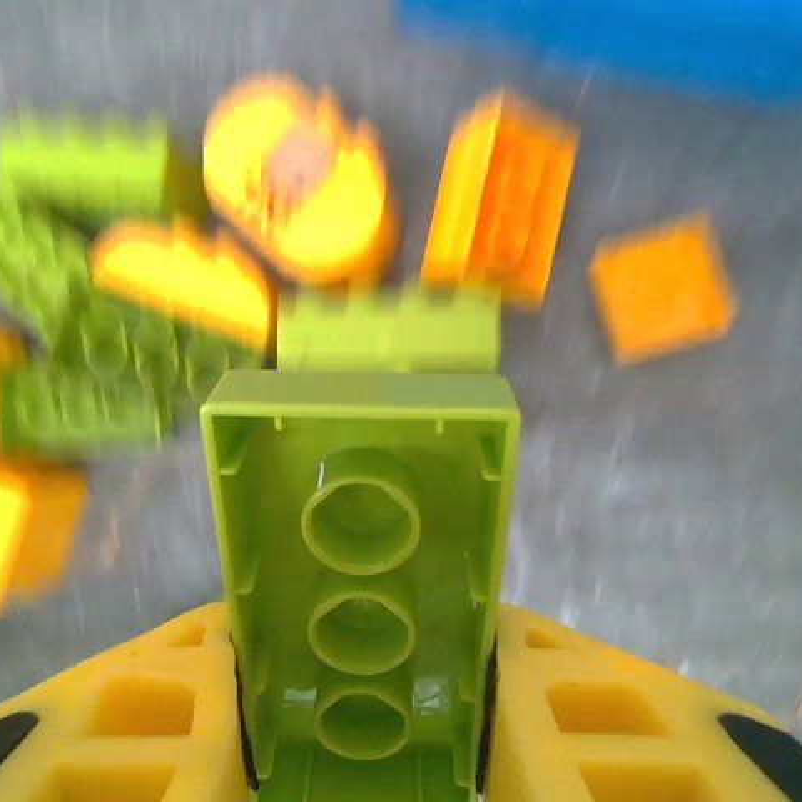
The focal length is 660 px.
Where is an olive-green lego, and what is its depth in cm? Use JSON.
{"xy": [27, 259], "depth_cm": 22.4}
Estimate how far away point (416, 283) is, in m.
0.216
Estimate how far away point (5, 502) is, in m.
0.206
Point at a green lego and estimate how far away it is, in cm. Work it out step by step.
Location: (361, 485)
Edges: (226, 586), (498, 586)
Size in the image = 498 − 226 = 272 px
Physical size ≈ 3.1 cm
Distance from the camera = focal length × physical size / size in the image = 660 × 3.1 / 272 = 7.5 cm
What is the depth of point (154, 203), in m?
0.203
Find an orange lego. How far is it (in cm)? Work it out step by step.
Location: (510, 157)
Edges: (439, 182), (563, 209)
Size in the image = √((563 − 439)² + (209 − 182)²) = 127 px
Physical size ≈ 3.7 cm
Distance from the camera = focal length × physical size / size in the image = 660 × 3.7 / 127 = 19.2 cm
